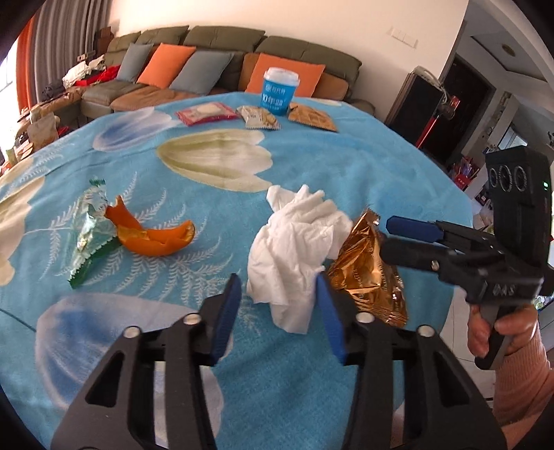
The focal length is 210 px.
What's the depth to the snack packet at (260,117), in millimeters? Digits only.
Answer: 275
depth of the gold foil wrapper at (367,273)
I need it in millimeters. Digits only.
Answer: 132
What distance is there between the brown packet at (312,116) and the blue cup at (279,91), in millimeters? Digits only.
Answer: 72
What's the camera depth reading for pixel (267,322), in millimeters? Digits only.
Answer: 117
Depth difference? the blue cup at (279,91) vs. the orange peel at (152,235). I need it in millimeters. Digits only.
Answer: 160
depth from camera for the crumpled white tissue at (298,239)
I need it in millimeters. Digits only.
Answer: 124
What is the distance between the camera and the red packet at (206,114), in millimeters? Digits only.
Answer: 258
